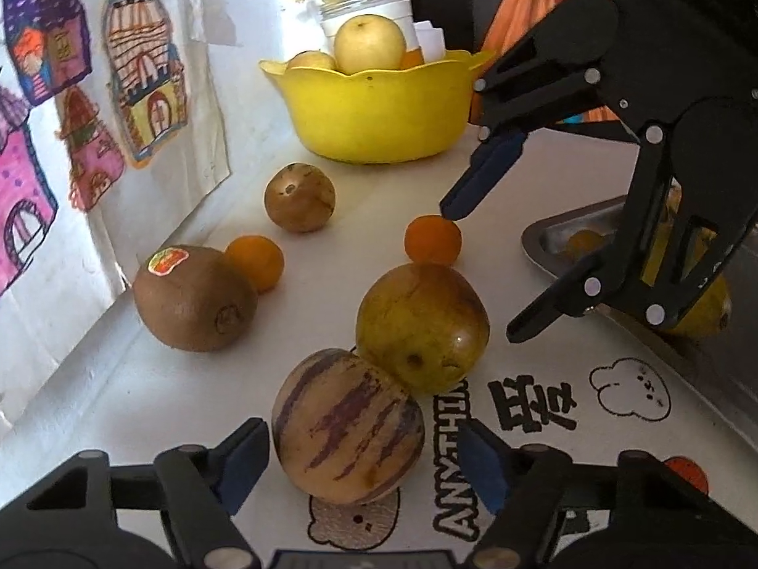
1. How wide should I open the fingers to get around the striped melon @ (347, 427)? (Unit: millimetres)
47 millimetres
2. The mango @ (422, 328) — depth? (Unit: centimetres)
15.4 centimetres
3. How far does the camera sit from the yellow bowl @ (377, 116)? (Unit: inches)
13.5 inches
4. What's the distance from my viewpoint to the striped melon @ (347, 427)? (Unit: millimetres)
126 millimetres
